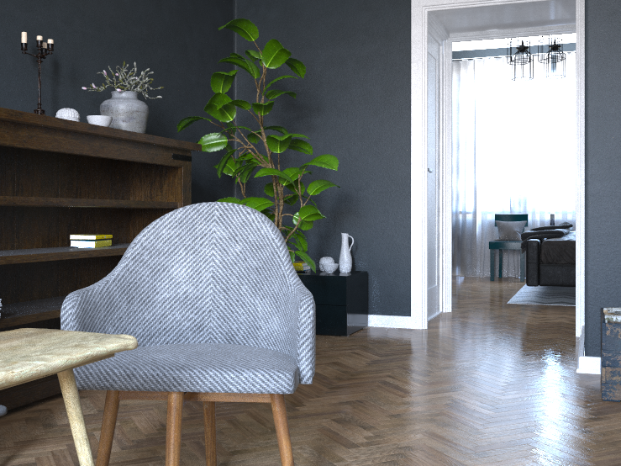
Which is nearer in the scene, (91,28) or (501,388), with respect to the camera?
(501,388)

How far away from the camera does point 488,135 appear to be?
30.7ft

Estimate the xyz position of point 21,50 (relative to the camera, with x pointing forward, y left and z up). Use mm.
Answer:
(3529, 1358, 856)

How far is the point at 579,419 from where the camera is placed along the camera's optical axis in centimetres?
281

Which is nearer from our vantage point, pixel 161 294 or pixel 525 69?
pixel 161 294

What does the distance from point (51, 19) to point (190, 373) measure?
2577 mm

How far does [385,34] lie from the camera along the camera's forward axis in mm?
5152

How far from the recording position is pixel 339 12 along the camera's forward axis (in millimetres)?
5270

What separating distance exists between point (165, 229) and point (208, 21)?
11.1 ft

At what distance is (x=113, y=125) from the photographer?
148 inches

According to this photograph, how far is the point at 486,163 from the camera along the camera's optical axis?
934cm

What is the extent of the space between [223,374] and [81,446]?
19.9 inches

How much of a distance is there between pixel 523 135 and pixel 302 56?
467 cm

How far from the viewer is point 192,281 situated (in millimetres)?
2158

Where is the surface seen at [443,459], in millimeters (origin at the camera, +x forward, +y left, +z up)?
(2362, -420, -716)

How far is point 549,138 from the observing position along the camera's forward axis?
29.9 feet

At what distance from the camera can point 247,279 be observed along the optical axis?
2125 millimetres

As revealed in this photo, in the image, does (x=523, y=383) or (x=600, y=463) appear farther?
(x=523, y=383)

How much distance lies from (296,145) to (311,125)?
95 cm

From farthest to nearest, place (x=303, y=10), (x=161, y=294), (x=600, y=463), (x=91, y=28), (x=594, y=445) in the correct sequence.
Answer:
1. (x=303, y=10)
2. (x=91, y=28)
3. (x=594, y=445)
4. (x=600, y=463)
5. (x=161, y=294)

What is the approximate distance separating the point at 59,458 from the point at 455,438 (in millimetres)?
1312

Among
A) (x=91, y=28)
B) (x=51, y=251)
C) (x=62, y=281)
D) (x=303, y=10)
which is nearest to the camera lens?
(x=51, y=251)

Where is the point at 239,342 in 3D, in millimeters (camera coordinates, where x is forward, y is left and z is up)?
(2132, 202, -311)
